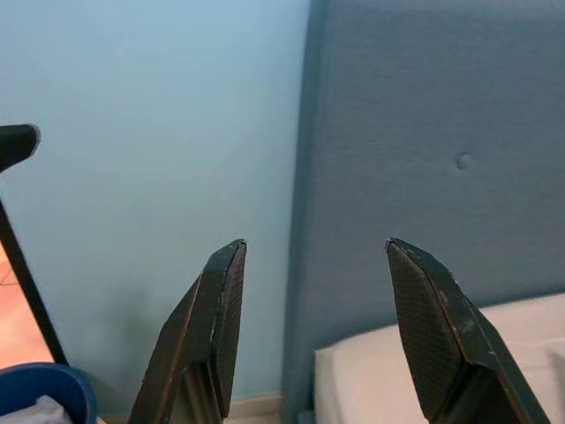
Query: Is the surface at x=97, y=79 further away from the camera than the surface at x=412, y=147? (Y/N)
Result: N
Query: Say which is nearer to the lens: the surface at x=442, y=45 or the surface at x=68, y=345.
Result: the surface at x=442, y=45
Query: what depth is the surface at x=130, y=101 at
Result: about 41.5 cm
Query: How far would I have to move to get from the surface at x=97, y=79 to the surface at x=442, y=45 in a straight line?
Result: about 39.2 cm
Query: What's the depth of the surface at x=383, y=108 in this frame?
Result: about 42.9 cm
Query: distance camera the surface at x=192, y=372
Result: about 6.7 cm
Query: How far apart are the surface at x=130, y=101 and the surface at x=192, y=372 in real space, point to point?
Result: about 41.4 cm
Query: Distance from the surface at x=412, y=147 to the surface at x=68, y=345?
Result: about 66.5 cm
